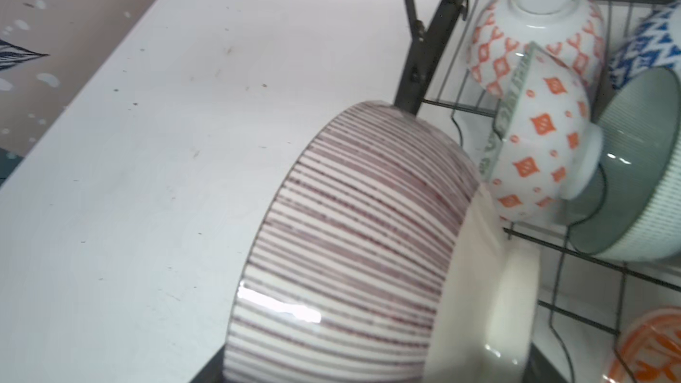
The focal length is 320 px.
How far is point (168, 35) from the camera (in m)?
0.51
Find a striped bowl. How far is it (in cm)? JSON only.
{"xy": [382, 314], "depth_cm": 6.8}
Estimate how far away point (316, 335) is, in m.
0.07
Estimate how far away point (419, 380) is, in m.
0.07
